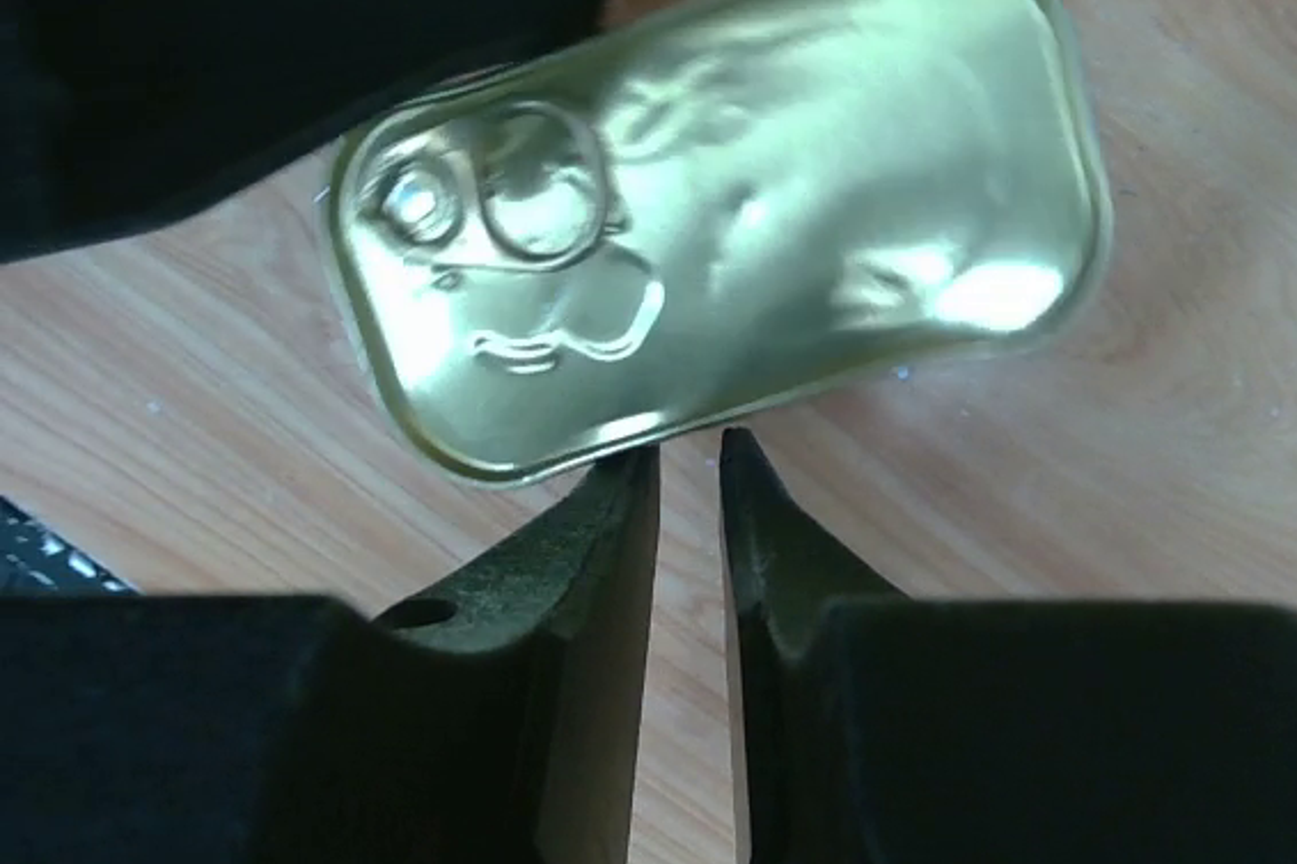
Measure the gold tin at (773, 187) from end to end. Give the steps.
Real size ~ 9.9 cm
Opposite edges: (350, 303), (1084, 103)
Apparent size = sqrt((1084 - 350)**2 + (303 - 103)**2) = 761 px
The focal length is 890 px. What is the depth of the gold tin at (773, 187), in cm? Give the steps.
Depth = focal length * real size / apparent size = 890 * 9.9 / 761 = 11.6 cm
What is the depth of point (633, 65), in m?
0.11
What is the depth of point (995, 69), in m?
0.11
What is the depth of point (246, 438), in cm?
18.0
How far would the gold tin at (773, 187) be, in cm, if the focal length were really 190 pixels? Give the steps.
Depth = focal length * real size / apparent size = 190 * 9.9 / 761 = 2.5 cm
